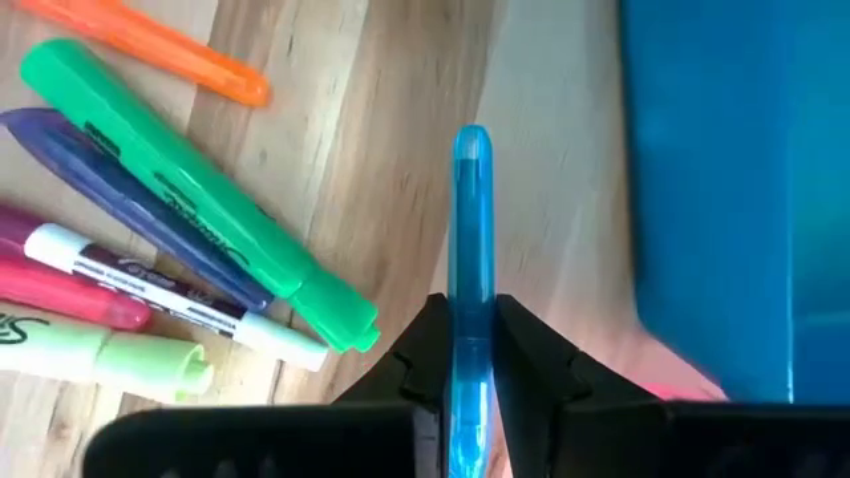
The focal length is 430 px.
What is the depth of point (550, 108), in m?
0.151
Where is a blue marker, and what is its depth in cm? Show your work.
Position in the image: (470, 240)
Edges: (449, 301), (493, 301)
Size in the image = 493 - 449 = 44 px
Physical size ≈ 1.0 cm
Distance = focal length * physical size / size in the image = 430 * 1.0 / 44 = 9.8 cm
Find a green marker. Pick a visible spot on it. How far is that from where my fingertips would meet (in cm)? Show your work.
Where the fingertips would meet: pixel (475, 311), depth ≈ 10.9 cm
Green marker: pixel (63, 71), depth ≈ 11.3 cm
Forward = object depth - fingertip depth = 11.3 - 10.9 = 0.4 cm
Right of the fingertips ≈ -10.9 cm
Down from the fingertips ≈ -6.3 cm
Straight-line distance = sqrt(forward^2 + right^2 + down^2) = sqrt(0.4^2 + (-10.9)^2 + (-6.3)^2) = 12.6 cm
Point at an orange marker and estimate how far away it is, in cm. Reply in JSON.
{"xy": [101, 19], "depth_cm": 12.0}
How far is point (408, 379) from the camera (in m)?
0.065
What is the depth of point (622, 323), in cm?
16.1
